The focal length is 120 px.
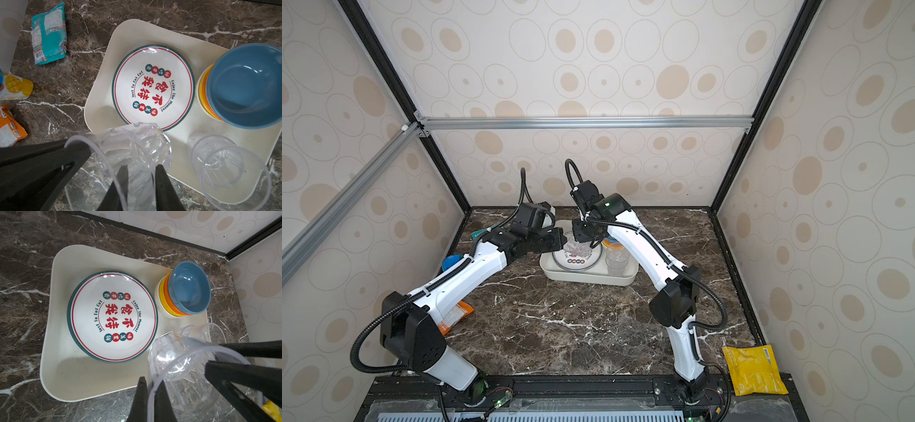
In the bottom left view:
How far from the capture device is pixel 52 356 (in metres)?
0.22

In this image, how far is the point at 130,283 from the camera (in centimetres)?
31.0

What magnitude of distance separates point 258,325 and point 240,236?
40.1cm

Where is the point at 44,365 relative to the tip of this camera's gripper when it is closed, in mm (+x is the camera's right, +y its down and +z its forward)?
(-146, 15, 90)

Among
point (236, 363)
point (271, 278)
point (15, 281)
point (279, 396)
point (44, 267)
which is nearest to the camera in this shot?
point (279, 396)

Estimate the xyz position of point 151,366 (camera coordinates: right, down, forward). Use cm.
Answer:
(0.9, 3.8, 9.6)

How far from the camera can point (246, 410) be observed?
0.08 m

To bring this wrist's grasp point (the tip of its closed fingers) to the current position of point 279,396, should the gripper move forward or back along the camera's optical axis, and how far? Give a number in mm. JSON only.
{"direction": "back", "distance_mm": 36}

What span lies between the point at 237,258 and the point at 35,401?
909 millimetres

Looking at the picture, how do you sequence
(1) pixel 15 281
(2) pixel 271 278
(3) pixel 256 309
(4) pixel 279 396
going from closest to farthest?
(4) pixel 279 396 < (1) pixel 15 281 < (2) pixel 271 278 < (3) pixel 256 309

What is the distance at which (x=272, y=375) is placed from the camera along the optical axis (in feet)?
0.20

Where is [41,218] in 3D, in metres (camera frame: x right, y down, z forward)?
(-0.229, -0.214, 0.296)

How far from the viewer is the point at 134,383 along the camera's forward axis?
0.23 m

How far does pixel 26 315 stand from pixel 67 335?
80mm

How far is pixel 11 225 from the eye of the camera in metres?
0.27

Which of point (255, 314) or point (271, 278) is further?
point (255, 314)

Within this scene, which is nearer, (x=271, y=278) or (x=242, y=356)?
(x=242, y=356)

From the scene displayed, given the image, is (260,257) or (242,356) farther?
(260,257)

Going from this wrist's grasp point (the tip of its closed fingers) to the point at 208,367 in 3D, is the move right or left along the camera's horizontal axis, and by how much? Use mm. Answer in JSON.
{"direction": "right", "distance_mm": 49}

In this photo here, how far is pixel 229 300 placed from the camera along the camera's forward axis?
1.671 feet

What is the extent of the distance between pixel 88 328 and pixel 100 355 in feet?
0.19

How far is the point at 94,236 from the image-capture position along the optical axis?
33.5 cm

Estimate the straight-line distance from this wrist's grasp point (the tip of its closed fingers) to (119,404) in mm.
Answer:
234

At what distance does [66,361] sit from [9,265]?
0.21m

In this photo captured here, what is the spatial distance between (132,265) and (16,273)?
9.19 inches

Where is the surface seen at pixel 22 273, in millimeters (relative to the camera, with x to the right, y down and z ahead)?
(-240, -82, 262)

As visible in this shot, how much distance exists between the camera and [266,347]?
8.5 cm
